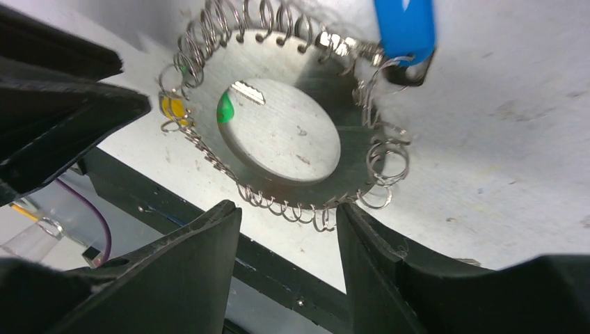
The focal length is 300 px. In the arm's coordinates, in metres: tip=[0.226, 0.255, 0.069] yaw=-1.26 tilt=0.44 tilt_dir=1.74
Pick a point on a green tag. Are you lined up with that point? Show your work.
Green tag: pixel (224, 106)
Going straight down, the gripper lands at: (327, 133)
Offset right in the image ≈ -0.073 m
Offset up in the image ≈ 0.000 m
Image right, in the arm's axes = (cos(yaw), sin(yaw)) = (cos(-1.26), sin(-1.26)) = (0.306, -0.952)
Image up, in the arm's axes = (-sin(yaw), cos(yaw)) = (0.952, 0.306)
Move = offset right × image right + offset up × image up = -0.073 × (0.306, -0.952) + 0.000 × (0.952, 0.306) = (-0.022, 0.069) m
Goal = tip + move = (0.226, 0.255) + (-0.022, 0.069) = (0.204, 0.324) m
Distance to move = √((-0.022)² + 0.069²) = 0.072 m
Lined up (within 0.02 m)? 0.072 ≥ 0.02, so no
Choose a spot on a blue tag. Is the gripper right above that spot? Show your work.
Blue tag: pixel (404, 15)
Going straight down, the gripper lands at: (327, 133)
Offset right in the image ≈ 0.027 m
Offset up in the image ≈ 0.075 m
Image right, in the arm's axes = (cos(yaw), sin(yaw)) = (cos(-1.26), sin(-1.26)) = (0.306, -0.952)
Image up, in the arm's axes = (-sin(yaw), cos(yaw)) = (0.952, 0.306)
Move = offset right × image right + offset up × image up = 0.027 × (0.306, -0.952) + 0.075 × (0.952, 0.306) = (0.080, -0.003) m
Goal = tip + move = (0.226, 0.255) + (0.080, -0.003) = (0.306, 0.252) m
Distance to move = √(0.080² + (-0.003)²) = 0.080 m
Lined up (within 0.02 m)? 0.080 ≥ 0.02, so no
